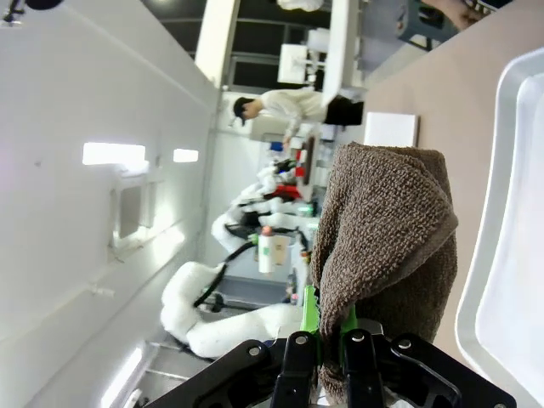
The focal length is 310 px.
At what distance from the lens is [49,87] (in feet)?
5.241

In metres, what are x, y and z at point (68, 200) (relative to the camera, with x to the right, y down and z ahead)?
(-1.493, -0.099, 2.002)

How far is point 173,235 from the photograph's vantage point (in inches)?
168.03

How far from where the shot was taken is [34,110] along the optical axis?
4.943ft

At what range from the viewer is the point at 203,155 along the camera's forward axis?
17.194ft

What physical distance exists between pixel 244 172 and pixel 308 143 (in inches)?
119.57

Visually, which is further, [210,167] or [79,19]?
[210,167]

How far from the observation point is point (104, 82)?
7.272 ft

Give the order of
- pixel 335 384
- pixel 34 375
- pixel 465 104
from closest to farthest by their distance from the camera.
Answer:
pixel 335 384
pixel 465 104
pixel 34 375

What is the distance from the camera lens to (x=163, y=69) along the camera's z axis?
3272mm

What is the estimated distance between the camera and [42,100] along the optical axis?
5.101ft

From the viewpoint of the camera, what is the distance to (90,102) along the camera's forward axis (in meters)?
2.095

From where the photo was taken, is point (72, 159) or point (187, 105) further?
point (187, 105)

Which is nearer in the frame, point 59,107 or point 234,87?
point 59,107

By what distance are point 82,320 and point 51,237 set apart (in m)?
0.822

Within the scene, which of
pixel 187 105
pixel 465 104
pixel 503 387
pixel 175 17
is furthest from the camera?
pixel 175 17

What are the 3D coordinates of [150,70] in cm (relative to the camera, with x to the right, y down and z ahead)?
(-126.7, -154.9, 297.6)

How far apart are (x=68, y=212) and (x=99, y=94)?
1004mm

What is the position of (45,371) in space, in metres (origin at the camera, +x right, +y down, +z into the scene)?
(-1.620, 1.157, 1.632)

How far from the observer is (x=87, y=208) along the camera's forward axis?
7.428ft

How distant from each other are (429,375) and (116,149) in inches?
117.85

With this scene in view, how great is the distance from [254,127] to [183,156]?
155.5 cm

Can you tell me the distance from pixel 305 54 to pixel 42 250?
4607 millimetres
